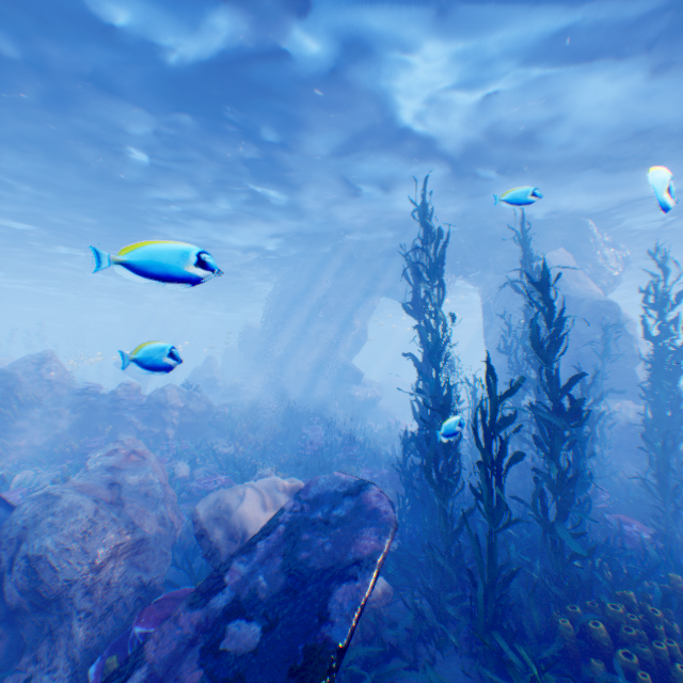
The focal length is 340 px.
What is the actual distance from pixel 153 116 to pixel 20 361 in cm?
1138

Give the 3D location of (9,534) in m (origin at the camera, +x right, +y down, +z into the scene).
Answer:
(-5.27, 3.06, 5.42)

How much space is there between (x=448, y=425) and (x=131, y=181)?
18.3 metres

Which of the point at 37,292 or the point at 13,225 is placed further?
the point at 37,292

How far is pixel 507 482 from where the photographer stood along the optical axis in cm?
1072

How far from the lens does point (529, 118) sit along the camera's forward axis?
1138 centimetres

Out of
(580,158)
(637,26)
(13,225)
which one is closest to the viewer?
(637,26)

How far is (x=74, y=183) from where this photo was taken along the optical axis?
16.3m

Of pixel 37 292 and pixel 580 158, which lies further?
pixel 37 292

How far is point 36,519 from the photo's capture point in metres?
5.52

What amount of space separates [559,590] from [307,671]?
4240 millimetres

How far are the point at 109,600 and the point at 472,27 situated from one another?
45.6 feet

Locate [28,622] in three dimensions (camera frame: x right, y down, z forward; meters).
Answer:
(-4.47, 4.01, 4.88)

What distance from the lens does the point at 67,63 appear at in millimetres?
9758

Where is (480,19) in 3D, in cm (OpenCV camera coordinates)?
(335, -775, 823)

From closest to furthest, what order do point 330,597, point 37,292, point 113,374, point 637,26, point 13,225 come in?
point 330,597
point 637,26
point 13,225
point 37,292
point 113,374

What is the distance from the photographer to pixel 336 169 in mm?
14547

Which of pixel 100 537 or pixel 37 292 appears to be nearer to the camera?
pixel 100 537

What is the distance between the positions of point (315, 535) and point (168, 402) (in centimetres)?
1230

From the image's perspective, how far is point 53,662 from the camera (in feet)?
14.9

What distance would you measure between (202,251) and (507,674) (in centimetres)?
591

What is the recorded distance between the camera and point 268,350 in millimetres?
30609

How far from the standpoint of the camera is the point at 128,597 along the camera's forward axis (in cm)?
541
